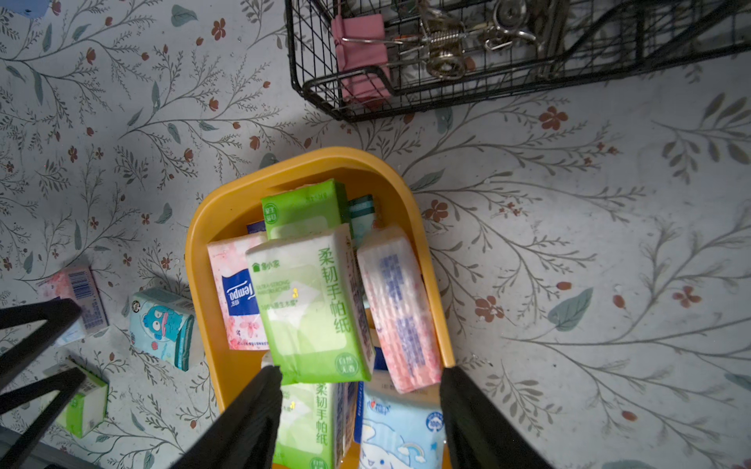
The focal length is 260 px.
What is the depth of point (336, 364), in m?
0.14
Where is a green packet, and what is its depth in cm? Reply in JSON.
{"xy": [303, 272], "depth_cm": 13.6}
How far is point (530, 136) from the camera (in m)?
0.18
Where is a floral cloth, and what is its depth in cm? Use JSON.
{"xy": [583, 191], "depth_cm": 17.4}
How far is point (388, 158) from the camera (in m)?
0.21
